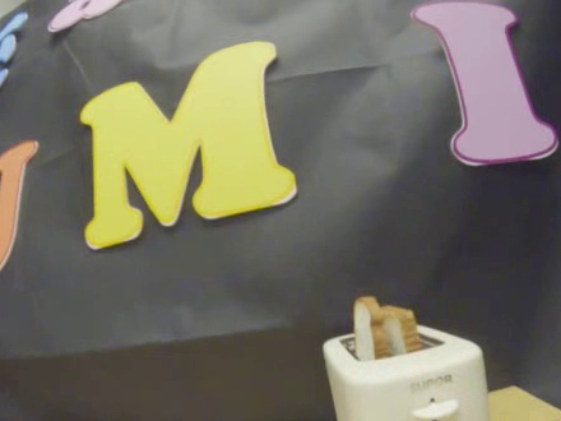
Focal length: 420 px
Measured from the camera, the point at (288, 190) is 558 millimeters away.
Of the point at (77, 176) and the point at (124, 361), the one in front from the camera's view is the point at (124, 361).
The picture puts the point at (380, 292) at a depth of 513 millimeters.
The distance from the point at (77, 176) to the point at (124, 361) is 361 millimeters.
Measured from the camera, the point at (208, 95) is 635 millimeters away.
